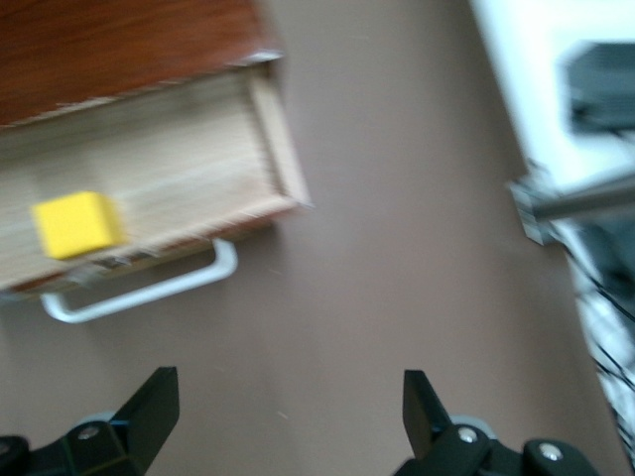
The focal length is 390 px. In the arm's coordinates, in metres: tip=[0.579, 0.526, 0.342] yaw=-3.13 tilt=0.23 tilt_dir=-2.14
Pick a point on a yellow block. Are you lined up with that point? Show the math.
Yellow block: at (77, 223)
Where the gripper would land: (276, 304)
Offset right in the image ≈ -0.167 m
Offset up in the image ≈ 0.086 m
Image right, in the arm's axes = (cos(yaw), sin(yaw)) = (cos(-3.13), sin(-3.13)) = (-1.000, -0.012)
Image up, in the arm's axes = (-sin(yaw), cos(yaw)) = (0.012, -1.000)
Move = offset right * image right + offset up * image up = -0.167 * (-1.000, -0.012) + 0.086 * (0.012, -1.000) = (0.168, -0.084) m
Target = tip + move = (0.579, 0.526) + (0.168, -0.084) = (0.747, 0.442) m
Length of the move = sqrt(0.168^2 + (-0.084)^2) = 0.188 m
Lined up (within 0.02 m)? 0.188 >= 0.02, so no
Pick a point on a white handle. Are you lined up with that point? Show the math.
White handle: at (225, 262)
Where the gripper would land: (276, 304)
Offset right in the image ≈ -0.051 m
Offset up in the image ≈ 0.054 m
Image right, in the arm's axes = (cos(yaw), sin(yaw)) = (cos(-3.13), sin(-3.13)) = (-1.000, -0.012)
Image up, in the arm's axes = (-sin(yaw), cos(yaw)) = (0.012, -1.000)
Move = offset right * image right + offset up * image up = -0.051 * (-1.000, -0.012) + 0.054 * (0.012, -1.000) = (0.052, -0.053) m
Target = tip + move = (0.579, 0.526) + (0.052, -0.053) = (0.631, 0.473) m
Length of the move = sqrt(0.052^2 + (-0.053)^2) = 0.074 m
Lined up (within 0.02 m)? 0.074 >= 0.02, so no
